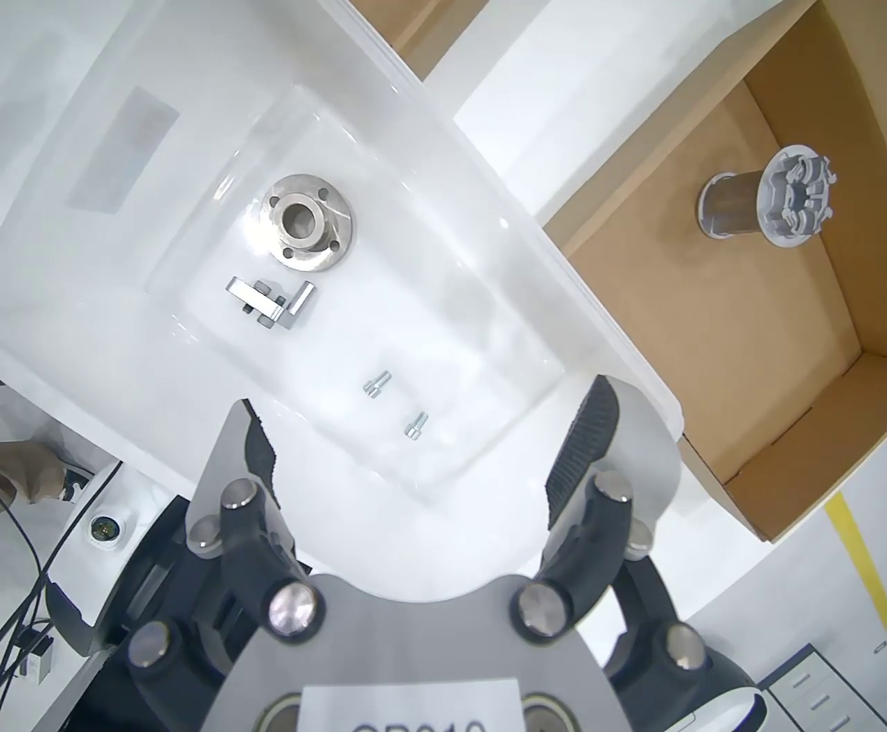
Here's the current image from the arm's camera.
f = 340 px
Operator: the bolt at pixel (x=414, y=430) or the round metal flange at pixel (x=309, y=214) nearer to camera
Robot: round metal flange
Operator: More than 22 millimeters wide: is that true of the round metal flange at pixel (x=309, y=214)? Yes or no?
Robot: yes
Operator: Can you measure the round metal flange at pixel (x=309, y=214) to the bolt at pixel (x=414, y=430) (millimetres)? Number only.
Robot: 174
